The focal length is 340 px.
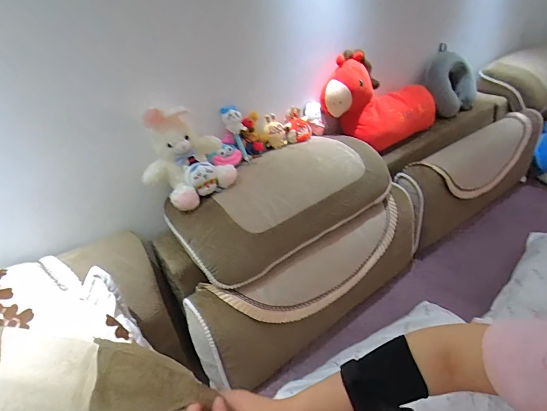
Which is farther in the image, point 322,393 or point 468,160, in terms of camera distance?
point 468,160

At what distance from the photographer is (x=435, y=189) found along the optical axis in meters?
1.359

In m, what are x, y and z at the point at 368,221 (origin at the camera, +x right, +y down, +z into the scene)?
(0.323, 0.056, 1.168)

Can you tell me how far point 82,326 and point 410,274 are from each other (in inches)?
46.12

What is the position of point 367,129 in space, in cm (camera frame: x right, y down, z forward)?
(35.8, -29.0, 130.5)

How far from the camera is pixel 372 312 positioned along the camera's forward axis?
4.107 ft

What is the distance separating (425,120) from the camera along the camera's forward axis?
57.65 inches

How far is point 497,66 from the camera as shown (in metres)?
1.798

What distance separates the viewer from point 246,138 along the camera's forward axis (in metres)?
1.139

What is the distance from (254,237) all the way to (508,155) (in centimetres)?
133.6

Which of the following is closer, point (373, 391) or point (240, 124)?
point (373, 391)

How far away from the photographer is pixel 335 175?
3.602 ft

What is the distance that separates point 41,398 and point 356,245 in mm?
930

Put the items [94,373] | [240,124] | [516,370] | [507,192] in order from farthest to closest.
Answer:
[507,192] > [240,124] > [94,373] > [516,370]

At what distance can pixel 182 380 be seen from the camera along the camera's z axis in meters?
0.432

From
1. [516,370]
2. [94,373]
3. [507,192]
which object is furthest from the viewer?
[507,192]

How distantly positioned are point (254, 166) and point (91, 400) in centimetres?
78.6

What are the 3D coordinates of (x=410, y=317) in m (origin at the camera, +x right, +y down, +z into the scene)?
(0.429, 0.351, 1.073)

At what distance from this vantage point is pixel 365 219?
1162 mm

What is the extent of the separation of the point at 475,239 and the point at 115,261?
1497 mm

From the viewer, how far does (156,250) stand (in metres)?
1.021

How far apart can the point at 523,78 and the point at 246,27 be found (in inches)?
59.77

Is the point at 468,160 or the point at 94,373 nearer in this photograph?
the point at 94,373
